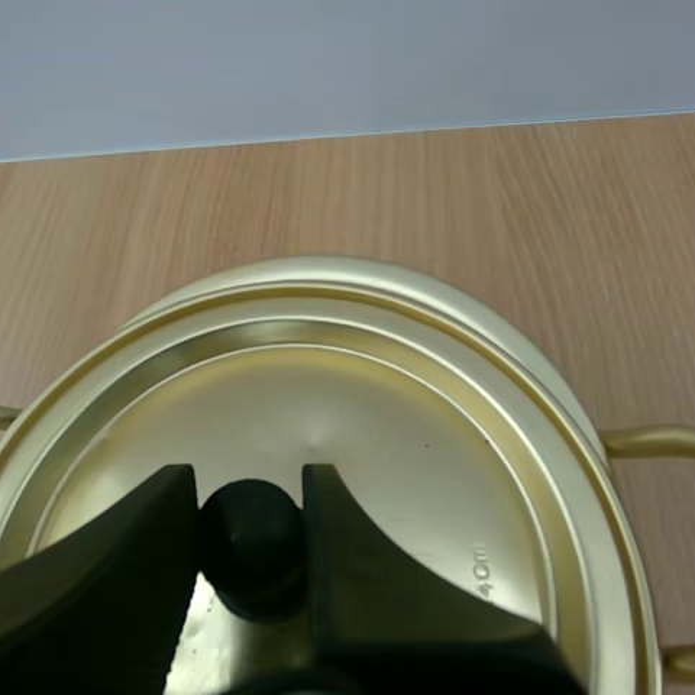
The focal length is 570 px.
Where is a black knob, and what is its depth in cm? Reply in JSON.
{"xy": [254, 550], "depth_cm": 11.3}
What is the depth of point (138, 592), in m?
0.088
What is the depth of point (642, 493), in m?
0.199
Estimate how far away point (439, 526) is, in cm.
13.6
